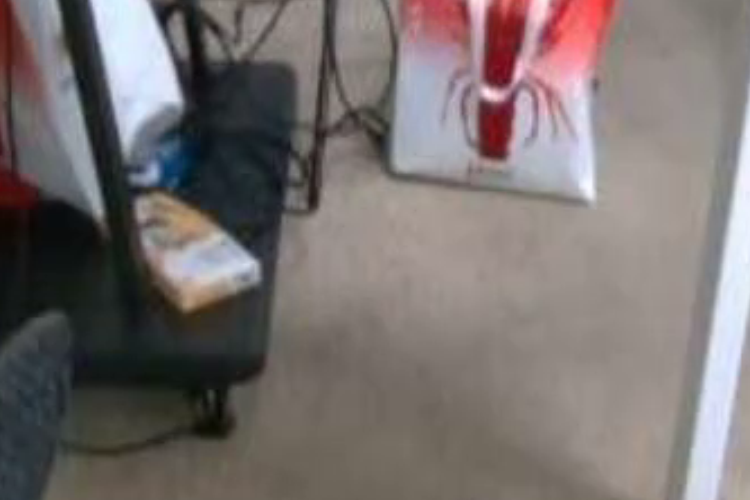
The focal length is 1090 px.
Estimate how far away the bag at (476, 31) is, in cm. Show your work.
Actual size: about 26.2 cm
Edge pixels: (405, 21), (601, 49)
Size in pixels = sqrt((601 - 405)^2 + (49 - 21)^2) = 198 px
Distance from the camera = focal length * actual size / size in pixels = 1090 * 26.2 / 198 = 144.2 cm
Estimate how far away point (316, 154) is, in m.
1.453
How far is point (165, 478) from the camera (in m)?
1.007
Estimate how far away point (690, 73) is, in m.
1.953
